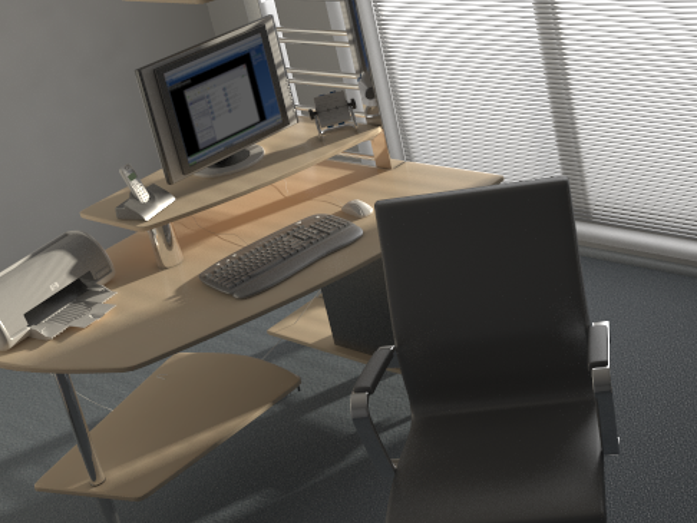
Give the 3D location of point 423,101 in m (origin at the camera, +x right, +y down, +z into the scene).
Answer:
(0.32, -0.67, 5.30)

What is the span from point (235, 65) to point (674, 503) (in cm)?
184

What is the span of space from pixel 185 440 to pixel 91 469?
0.95 ft

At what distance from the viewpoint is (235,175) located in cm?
400

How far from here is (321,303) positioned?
4.77 metres

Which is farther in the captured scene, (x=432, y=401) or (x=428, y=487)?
(x=432, y=401)

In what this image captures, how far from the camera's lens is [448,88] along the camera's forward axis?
16.9 feet

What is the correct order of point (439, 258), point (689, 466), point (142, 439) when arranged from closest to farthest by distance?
point (439, 258) < point (689, 466) < point (142, 439)

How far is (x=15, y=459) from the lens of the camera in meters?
4.53

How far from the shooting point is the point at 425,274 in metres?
3.15

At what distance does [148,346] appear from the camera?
3.45 metres

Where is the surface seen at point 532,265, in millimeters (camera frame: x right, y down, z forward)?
(449, 10, 3089)

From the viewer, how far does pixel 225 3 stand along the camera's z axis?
5.79 m

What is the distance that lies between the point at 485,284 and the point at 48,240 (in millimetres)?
2887

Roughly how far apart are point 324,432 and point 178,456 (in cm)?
62

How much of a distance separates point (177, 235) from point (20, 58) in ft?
5.30

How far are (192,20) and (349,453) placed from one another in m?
2.55

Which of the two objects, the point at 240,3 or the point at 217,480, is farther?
the point at 240,3

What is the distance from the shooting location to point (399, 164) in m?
4.21

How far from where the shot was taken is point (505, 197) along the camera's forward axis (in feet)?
10.1

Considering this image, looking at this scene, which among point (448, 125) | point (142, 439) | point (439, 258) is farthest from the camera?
point (448, 125)

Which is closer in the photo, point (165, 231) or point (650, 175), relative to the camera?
point (165, 231)

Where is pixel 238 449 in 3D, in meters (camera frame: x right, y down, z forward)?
(-0.36, 0.61, 4.27)
